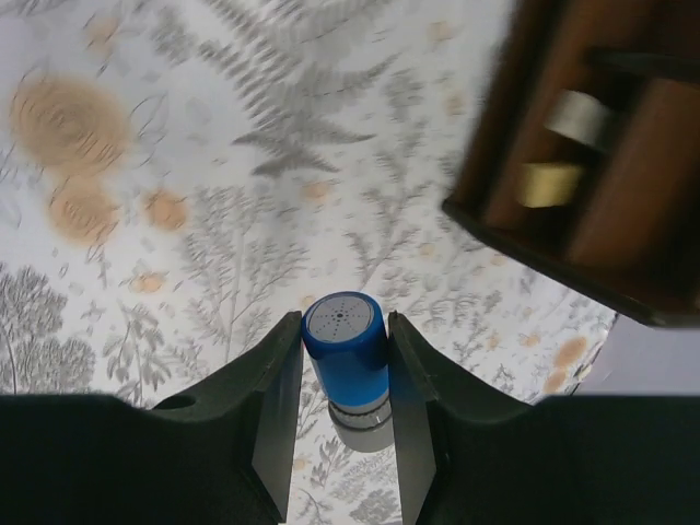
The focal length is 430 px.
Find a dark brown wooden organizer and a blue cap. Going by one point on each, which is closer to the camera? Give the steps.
Dark brown wooden organizer: at (620, 245), depth ≈ 22.9 cm
Blue cap: at (343, 333), depth ≈ 13.3 cm
Comparison: 13.3 < 22.9
Answer: blue cap
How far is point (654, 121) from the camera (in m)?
0.193
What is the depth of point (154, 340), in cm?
26.4
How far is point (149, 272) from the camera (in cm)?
24.1
